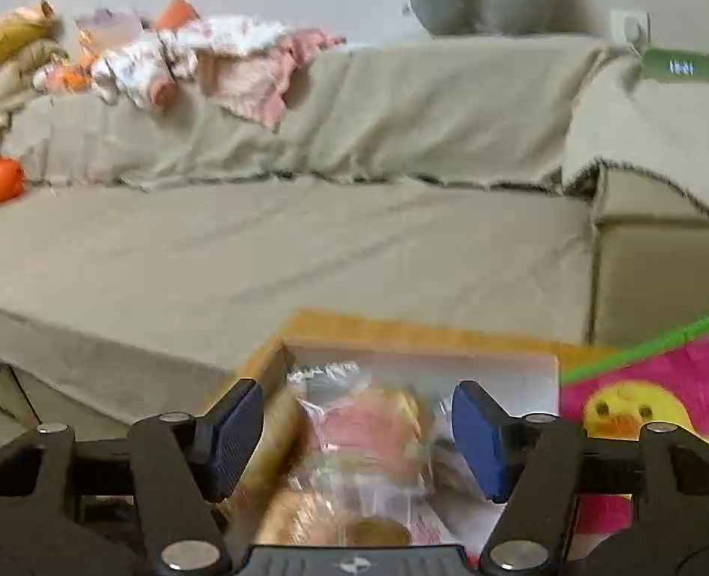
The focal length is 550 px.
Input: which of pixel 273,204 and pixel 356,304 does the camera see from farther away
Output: pixel 273,204
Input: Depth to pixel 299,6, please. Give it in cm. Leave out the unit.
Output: 126.2
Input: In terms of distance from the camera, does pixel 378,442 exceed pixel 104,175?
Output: Nope.
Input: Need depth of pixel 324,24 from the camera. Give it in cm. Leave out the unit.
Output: 125.8
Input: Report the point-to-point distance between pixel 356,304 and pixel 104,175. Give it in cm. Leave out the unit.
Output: 110.5
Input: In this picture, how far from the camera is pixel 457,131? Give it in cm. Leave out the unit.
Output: 102.8
